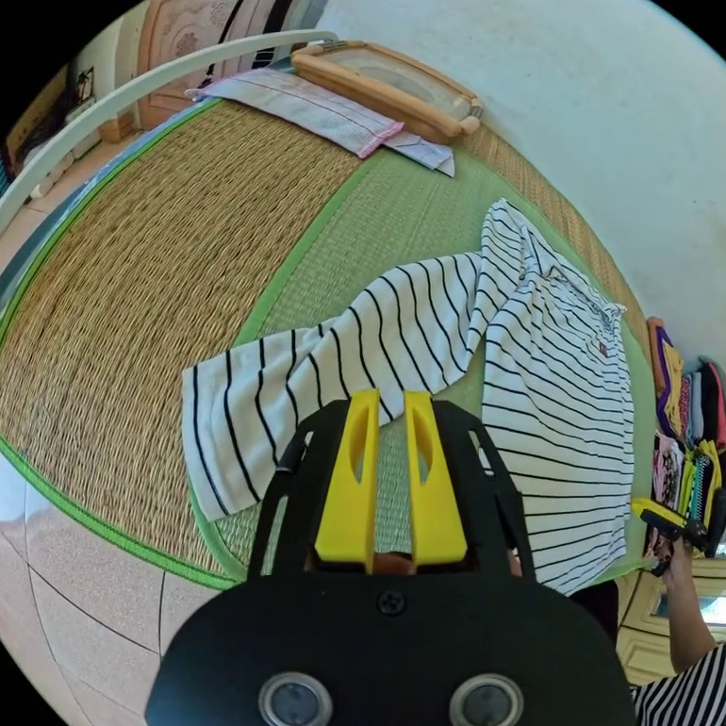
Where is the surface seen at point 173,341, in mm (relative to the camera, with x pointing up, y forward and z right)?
(28, 239, -195)

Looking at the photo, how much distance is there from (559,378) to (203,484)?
0.588m

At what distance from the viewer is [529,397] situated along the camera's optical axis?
1.256ft

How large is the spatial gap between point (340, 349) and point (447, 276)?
7.97 inches

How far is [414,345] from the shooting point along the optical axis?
329mm

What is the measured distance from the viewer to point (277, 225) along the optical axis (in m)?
0.316

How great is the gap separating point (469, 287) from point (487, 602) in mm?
401

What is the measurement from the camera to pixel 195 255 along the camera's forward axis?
26.8 cm

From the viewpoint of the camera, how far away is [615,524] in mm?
430

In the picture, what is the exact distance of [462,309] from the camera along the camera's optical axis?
365mm

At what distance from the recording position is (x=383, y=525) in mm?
249

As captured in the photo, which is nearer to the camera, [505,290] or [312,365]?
[312,365]

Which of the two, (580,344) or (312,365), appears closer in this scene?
(312,365)

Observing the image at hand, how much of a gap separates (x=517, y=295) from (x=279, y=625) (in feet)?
1.642

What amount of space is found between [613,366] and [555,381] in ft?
1.329

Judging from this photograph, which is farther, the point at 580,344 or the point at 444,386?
the point at 580,344

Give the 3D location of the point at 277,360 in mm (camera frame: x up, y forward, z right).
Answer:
(4, 250, -82)

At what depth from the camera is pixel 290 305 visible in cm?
29.5

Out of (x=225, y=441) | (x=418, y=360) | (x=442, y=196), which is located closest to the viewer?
(x=225, y=441)

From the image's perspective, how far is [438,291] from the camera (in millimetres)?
356

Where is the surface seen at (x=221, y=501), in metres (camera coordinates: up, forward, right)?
(-0.120, 0.203, -0.133)

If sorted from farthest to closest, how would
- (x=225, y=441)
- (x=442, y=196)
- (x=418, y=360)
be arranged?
(x=442, y=196)
(x=418, y=360)
(x=225, y=441)

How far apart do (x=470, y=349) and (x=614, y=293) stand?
38.63 inches
